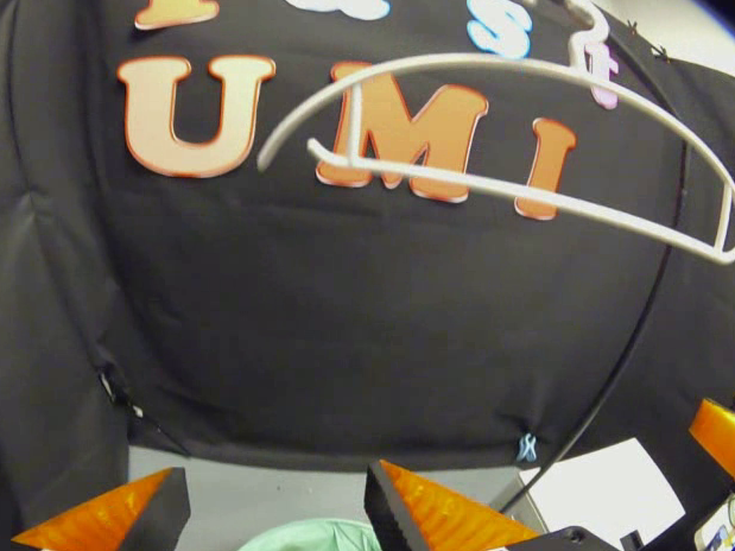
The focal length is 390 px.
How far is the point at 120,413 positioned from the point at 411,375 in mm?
978

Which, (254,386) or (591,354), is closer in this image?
(254,386)

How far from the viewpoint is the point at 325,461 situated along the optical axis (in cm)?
127.0

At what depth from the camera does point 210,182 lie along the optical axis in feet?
2.50

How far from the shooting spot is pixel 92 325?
827mm

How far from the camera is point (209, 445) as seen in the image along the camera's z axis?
115.6cm

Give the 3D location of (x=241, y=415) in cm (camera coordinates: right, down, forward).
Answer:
(-39.1, 51.3, 109.8)

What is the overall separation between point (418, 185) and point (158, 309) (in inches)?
29.74

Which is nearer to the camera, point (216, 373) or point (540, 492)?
point (540, 492)

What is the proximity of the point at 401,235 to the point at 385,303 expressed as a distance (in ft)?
0.69

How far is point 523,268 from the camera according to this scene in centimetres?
106.2

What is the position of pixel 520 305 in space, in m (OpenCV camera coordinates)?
(0.486, 0.095, 1.125)

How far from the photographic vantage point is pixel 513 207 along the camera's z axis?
0.96 m

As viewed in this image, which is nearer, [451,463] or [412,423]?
[412,423]

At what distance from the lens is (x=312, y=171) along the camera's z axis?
800 mm

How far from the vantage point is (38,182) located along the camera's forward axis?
0.61 m

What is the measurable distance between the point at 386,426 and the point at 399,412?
86 mm
